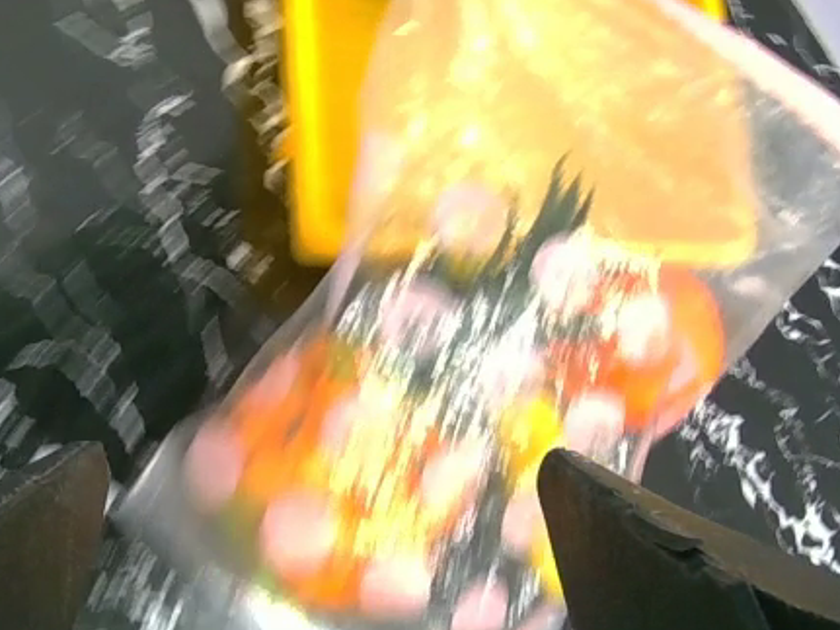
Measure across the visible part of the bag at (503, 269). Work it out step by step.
Physical size ≈ 29.7 cm
Endpoints: (275, 592), (688, 8)
Size in pixels = √((688 - 275)² + (592 - 8)²) = 715 px
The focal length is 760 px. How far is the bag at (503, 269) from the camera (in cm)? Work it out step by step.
Distance from the camera = focal length × physical size / size in pixels = 760 × 29.7 / 715 = 31.6 cm
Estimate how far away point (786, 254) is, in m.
0.353
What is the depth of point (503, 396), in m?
0.264
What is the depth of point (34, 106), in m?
0.351
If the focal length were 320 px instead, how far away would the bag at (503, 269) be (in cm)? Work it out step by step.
Distance from the camera = focal length × physical size / size in pixels = 320 × 29.7 / 715 = 13.3 cm
